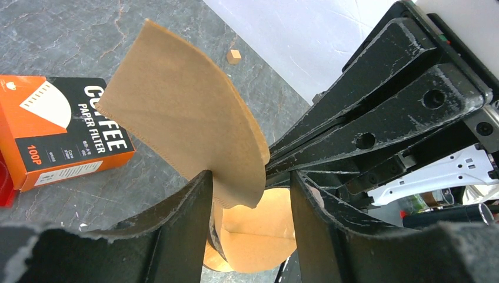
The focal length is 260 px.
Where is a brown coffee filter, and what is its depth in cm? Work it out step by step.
Pixel: (172, 99)
Endpoints: (123, 60), (264, 169)
Apparent size = √((264 - 123)² + (169 - 60)²) = 178 px
Physical size ≈ 8.7 cm
Depth = focal length · physical size / apparent size = 260 · 8.7 / 178 = 12.7 cm
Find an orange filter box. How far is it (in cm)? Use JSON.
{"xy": [63, 142], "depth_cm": 32.0}
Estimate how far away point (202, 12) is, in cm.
67.1
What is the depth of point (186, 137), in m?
0.132
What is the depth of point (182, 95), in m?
0.119
